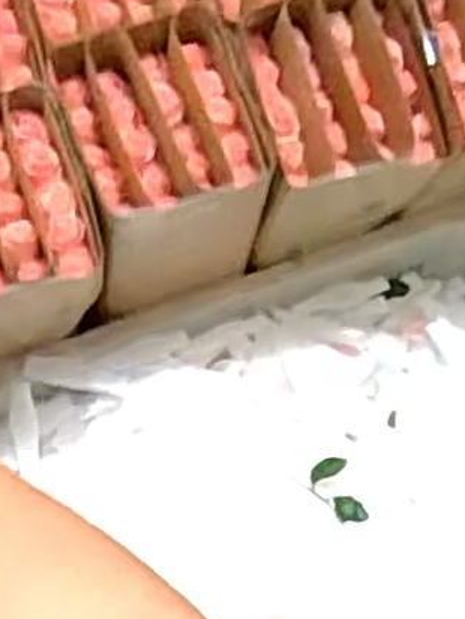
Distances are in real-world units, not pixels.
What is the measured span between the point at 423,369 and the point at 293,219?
0.586ft

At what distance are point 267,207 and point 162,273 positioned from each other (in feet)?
0.376

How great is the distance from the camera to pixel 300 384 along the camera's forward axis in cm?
93.2

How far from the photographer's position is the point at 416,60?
89.3cm

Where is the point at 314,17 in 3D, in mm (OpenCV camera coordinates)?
(63, -231, 905)

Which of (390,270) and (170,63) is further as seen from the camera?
(390,270)

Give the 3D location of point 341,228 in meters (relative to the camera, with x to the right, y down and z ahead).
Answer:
(0.097, -0.070, 0.987)

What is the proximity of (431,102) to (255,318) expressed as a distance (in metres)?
0.235

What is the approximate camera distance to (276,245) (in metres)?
0.964

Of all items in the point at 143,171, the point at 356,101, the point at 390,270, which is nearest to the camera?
the point at 143,171

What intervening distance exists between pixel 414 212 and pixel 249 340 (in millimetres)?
188

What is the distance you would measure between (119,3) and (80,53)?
0.221 feet

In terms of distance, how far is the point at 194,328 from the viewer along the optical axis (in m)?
0.966

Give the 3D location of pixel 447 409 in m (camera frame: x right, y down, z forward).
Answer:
(0.190, 0.091, 0.944)

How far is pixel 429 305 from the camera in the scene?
101.6cm

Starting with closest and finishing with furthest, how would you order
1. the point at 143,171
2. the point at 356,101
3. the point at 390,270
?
the point at 143,171
the point at 356,101
the point at 390,270

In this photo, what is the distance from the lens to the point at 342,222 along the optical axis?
983 mm

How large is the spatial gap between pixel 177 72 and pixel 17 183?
15.5 cm

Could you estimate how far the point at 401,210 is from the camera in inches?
38.69

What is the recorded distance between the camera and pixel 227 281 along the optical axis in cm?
95.9

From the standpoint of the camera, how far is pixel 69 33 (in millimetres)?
902

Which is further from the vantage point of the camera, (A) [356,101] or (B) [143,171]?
(A) [356,101]
